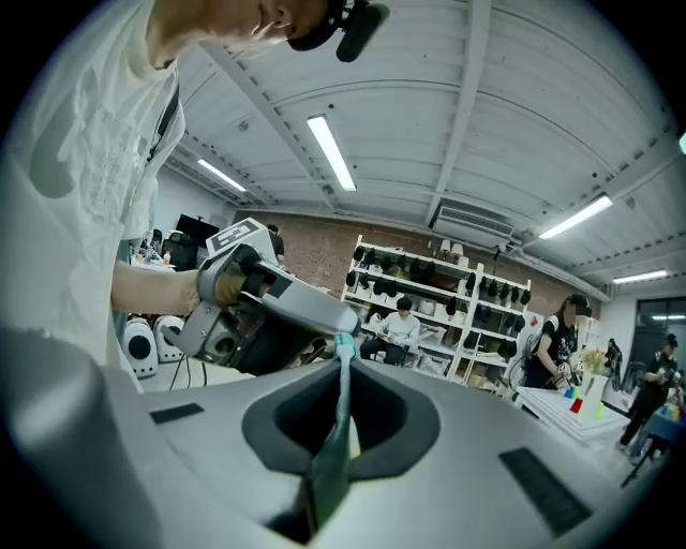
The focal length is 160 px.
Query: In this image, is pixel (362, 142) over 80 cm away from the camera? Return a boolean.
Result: true
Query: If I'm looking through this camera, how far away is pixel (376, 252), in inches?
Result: 105.0
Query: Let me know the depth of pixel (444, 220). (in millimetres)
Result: 2330
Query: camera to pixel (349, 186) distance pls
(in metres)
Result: 2.132
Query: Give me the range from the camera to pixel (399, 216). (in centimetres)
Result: 317.6
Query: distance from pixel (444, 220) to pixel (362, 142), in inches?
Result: 67.9
